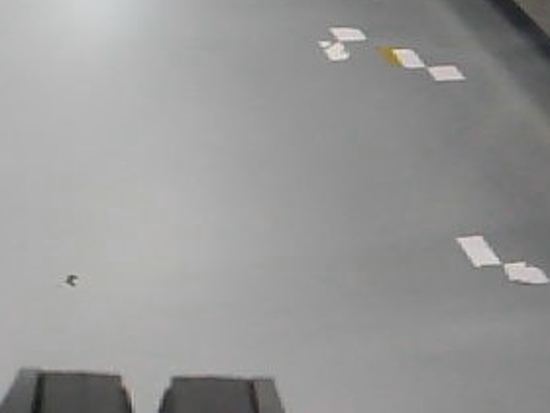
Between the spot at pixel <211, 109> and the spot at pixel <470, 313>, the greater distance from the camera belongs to the spot at pixel <211, 109>.
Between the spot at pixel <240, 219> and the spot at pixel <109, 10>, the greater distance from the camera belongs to the spot at pixel <109, 10>.
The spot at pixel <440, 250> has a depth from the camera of 1.67 m.
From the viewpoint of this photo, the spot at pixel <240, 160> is 1.73 m away.
